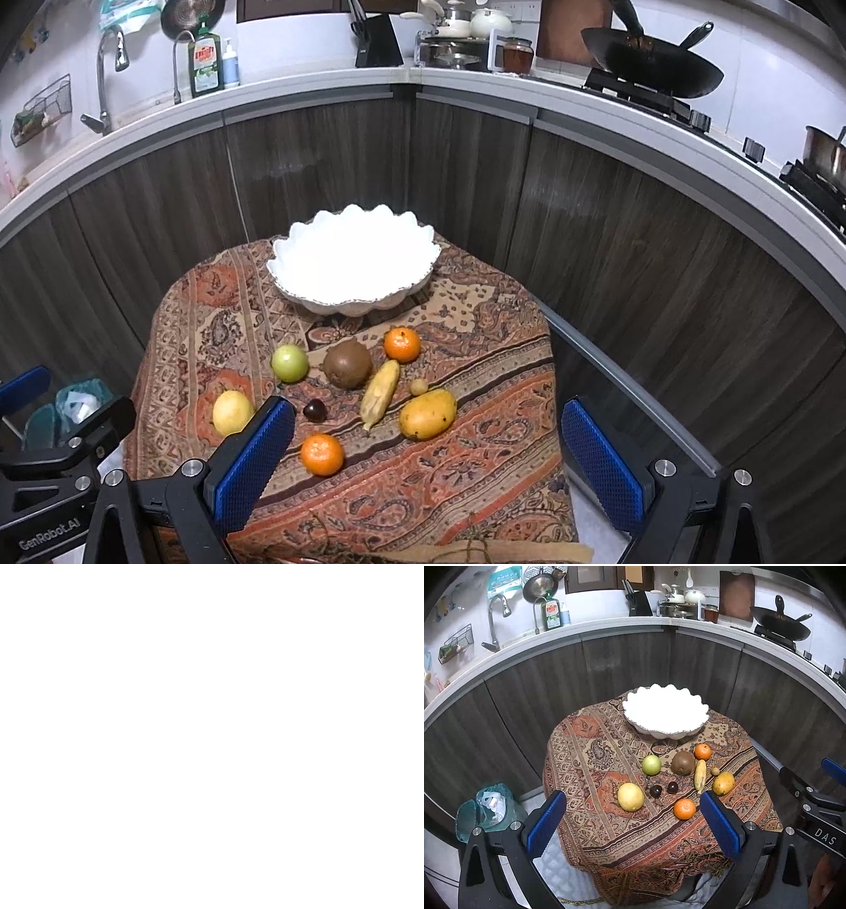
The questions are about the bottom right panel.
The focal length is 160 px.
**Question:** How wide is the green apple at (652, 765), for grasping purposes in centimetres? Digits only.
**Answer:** 4.9

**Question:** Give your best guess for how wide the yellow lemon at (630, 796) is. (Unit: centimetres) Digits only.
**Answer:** 5.6

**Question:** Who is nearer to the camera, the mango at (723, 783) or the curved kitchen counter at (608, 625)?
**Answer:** mango

